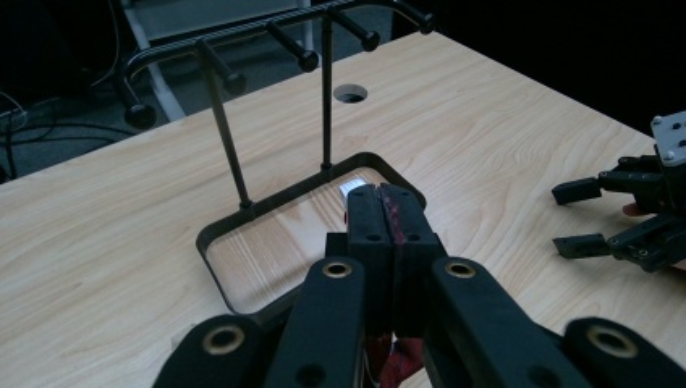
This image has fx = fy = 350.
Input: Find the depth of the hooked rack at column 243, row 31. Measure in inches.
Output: 8.4in
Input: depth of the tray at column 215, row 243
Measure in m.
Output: 0.323m
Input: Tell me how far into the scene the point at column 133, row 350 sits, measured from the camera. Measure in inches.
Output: 10.6in
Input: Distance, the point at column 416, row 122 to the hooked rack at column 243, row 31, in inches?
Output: 11.6in
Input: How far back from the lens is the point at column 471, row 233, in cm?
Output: 34.7cm
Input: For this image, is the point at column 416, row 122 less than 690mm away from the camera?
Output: yes
